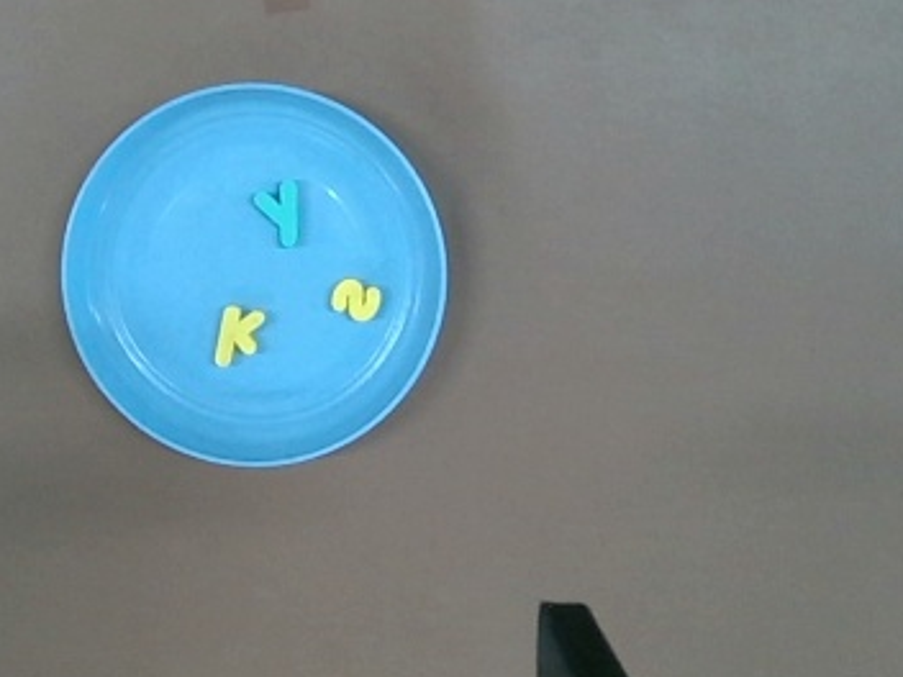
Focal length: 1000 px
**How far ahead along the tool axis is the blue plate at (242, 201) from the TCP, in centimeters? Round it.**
37

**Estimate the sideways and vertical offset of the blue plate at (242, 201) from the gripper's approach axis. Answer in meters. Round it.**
left: 0.03 / up: 0.06

